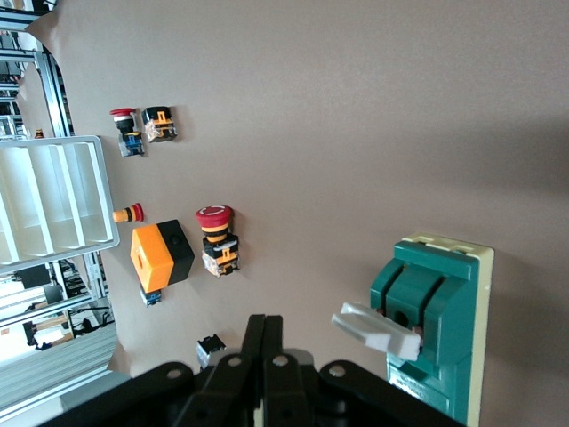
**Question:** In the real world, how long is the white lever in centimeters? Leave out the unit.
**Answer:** 3.8

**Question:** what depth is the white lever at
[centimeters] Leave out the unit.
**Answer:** 14.8

